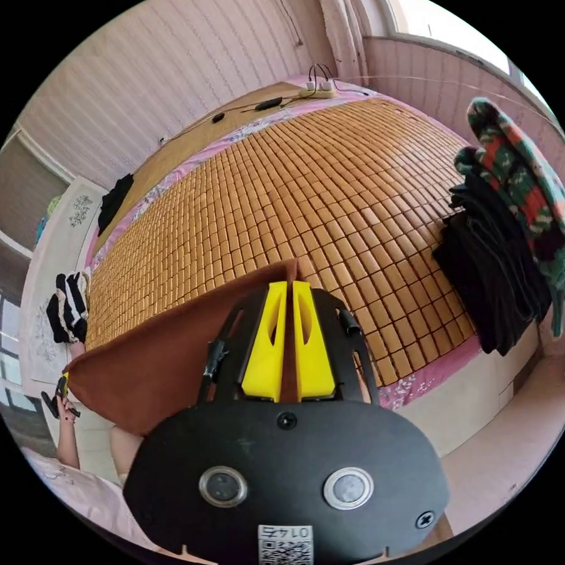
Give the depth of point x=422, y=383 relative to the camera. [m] about 0.198 metres
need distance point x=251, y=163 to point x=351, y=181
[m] about 0.332 metres
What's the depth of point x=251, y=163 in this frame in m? about 0.490 metres
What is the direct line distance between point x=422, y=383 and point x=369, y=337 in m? about 0.125 metres
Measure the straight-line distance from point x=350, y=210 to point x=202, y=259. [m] about 0.358 metres
